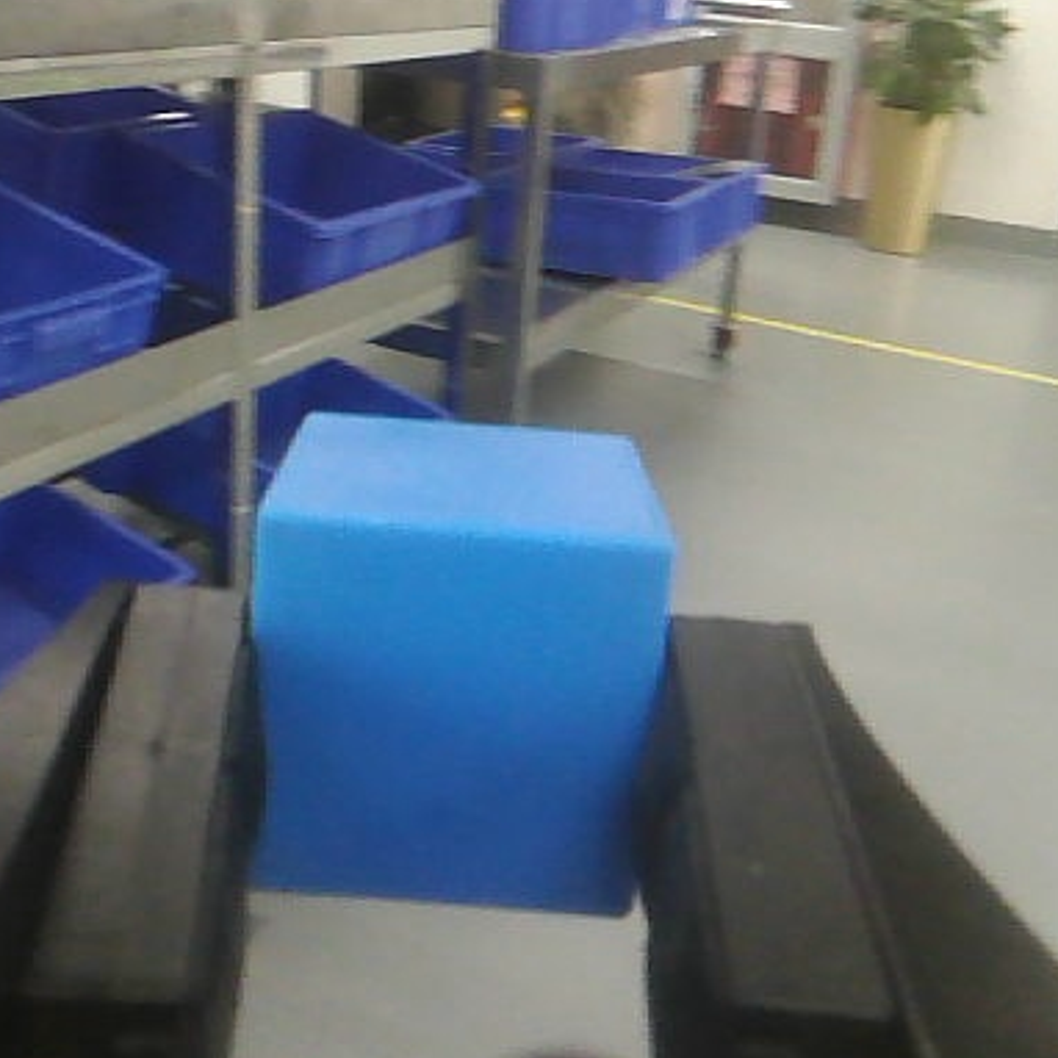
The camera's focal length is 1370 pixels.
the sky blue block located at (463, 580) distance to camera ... 10.6 centimeters
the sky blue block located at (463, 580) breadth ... 3.1 centimeters
